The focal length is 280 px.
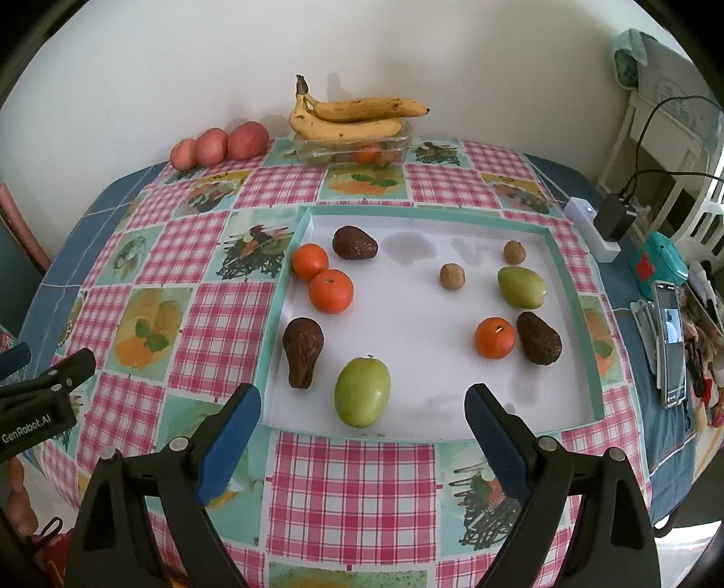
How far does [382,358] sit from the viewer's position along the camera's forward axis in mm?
224

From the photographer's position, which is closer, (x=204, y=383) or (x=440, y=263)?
(x=204, y=383)

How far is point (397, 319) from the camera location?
24.3cm

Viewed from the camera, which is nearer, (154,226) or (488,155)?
(154,226)

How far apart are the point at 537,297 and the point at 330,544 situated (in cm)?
26.6

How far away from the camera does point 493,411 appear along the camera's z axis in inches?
3.30

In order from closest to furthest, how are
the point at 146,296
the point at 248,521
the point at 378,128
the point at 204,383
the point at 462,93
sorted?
the point at 248,521 → the point at 204,383 → the point at 146,296 → the point at 378,128 → the point at 462,93

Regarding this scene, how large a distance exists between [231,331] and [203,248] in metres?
0.141

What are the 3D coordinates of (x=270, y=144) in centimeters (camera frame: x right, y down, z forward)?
(-17.7, -32.9, 45.5)

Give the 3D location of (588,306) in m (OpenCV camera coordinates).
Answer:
(0.270, -0.005, 0.246)

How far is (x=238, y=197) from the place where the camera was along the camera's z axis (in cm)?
34.9

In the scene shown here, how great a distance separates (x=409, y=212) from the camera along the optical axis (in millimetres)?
286

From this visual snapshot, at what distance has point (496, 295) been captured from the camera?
0.829 ft

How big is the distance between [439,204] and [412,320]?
170mm

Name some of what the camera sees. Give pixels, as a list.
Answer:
- teal box [660, 263]
- clear box [402, 144]
- phone [670, 339]

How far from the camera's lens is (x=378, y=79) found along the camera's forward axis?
0.369 metres

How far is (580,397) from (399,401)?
179 mm

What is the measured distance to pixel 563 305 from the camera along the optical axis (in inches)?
9.43
